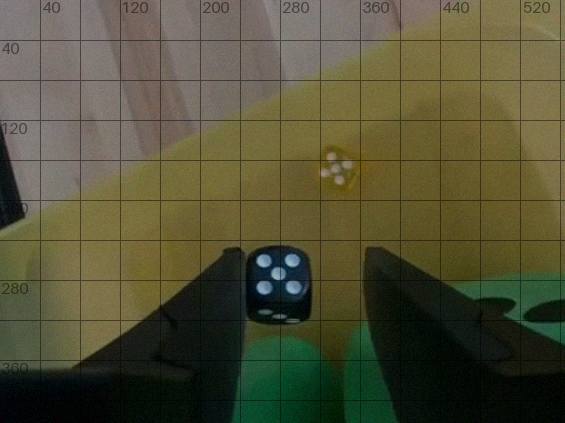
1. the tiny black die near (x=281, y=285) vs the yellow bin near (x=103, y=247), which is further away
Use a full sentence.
Measured from the camera, the farther of the tiny black die near (x=281, y=285) and the yellow bin near (x=103, y=247) is the yellow bin.
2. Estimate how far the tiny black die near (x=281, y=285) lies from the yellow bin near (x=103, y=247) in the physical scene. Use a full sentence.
Taking depth into account, the yellow bin near (x=103, y=247) and the tiny black die near (x=281, y=285) are 5.2 inches apart.
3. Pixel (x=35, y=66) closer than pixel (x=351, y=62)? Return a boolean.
False
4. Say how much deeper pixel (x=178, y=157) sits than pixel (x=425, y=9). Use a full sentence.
Relative to the camera, pixel (x=178, y=157) is deeper than pixel (x=425, y=9) by 1.2 inches.
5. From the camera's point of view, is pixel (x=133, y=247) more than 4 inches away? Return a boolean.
True
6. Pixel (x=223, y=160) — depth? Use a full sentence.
In this image, the depth of pixel (x=223, y=160) is roughly 7.5 inches.
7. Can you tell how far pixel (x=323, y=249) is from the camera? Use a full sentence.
The camera is separated from pixel (x=323, y=249) by 7.1 inches.
